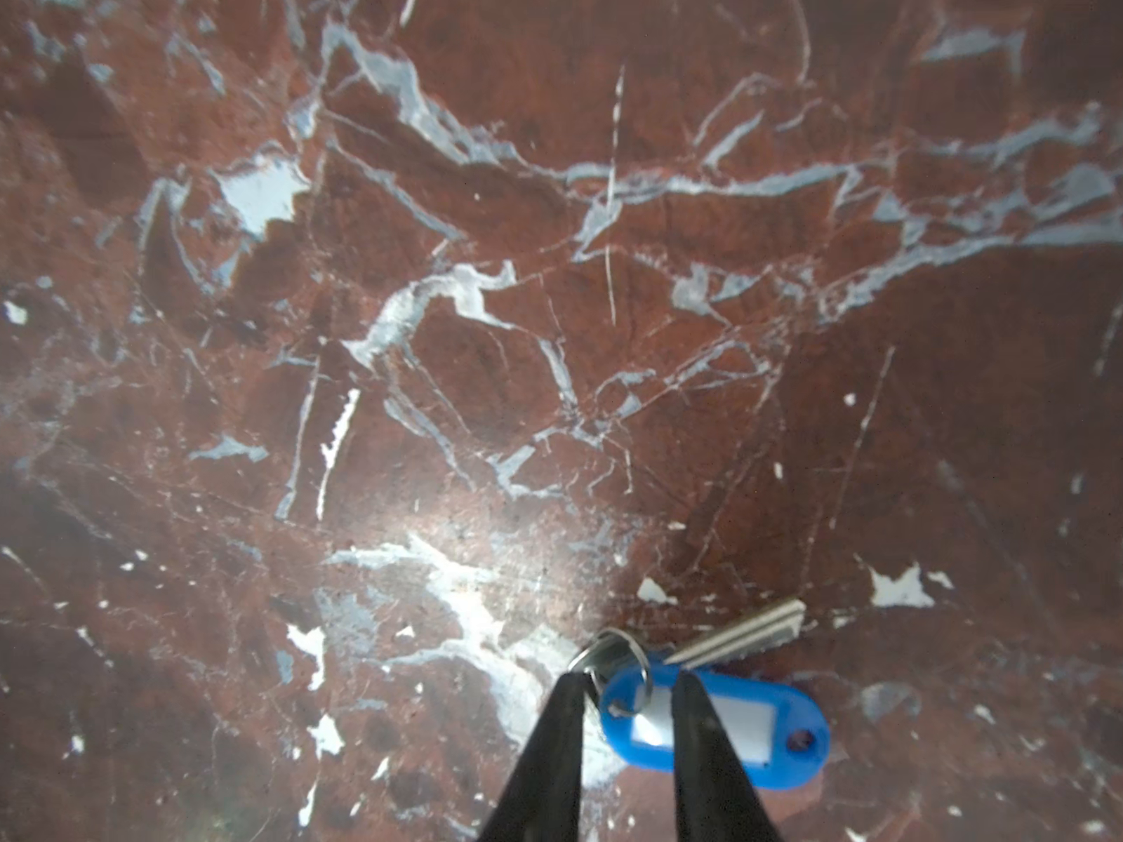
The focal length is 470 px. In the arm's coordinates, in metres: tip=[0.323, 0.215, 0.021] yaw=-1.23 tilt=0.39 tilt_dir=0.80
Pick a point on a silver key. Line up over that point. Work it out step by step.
Silver key: at (749, 633)
Going straight down, the gripper lands at: (622, 674)
Gap right in the picture ≈ 0.027 m
Gap up in the picture ≈ 0.007 m
Picture right, in the arm's axes = (cos(yaw), sin(yaw)) = (cos(-1.23), sin(-1.23)) = (0.334, -0.942)
Picture up, in the arm's axes = (-sin(yaw), cos(yaw)) = (0.942, 0.334)
Move = gap right × picture right + gap up × picture up = 0.027 × (0.334, -0.942) + 0.007 × (0.942, 0.334) = (0.016, -0.023) m
Goal = tip + move = (0.323, 0.215) + (0.016, -0.023) = (0.339, 0.192) m
Length of the move = √(0.016² + (-0.023)²) = 0.028 m
Lined up already (within 0.02 m)? 0.028 ≥ 0.02, so no
